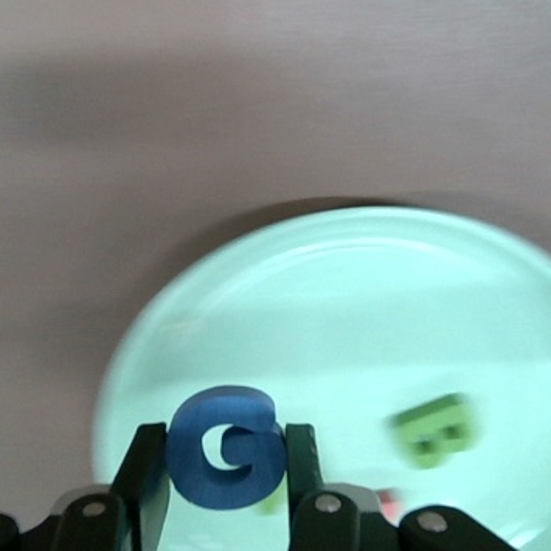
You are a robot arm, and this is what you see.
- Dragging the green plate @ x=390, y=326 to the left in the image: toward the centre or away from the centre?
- Toward the centre
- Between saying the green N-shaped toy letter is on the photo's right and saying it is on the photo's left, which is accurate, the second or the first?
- The first
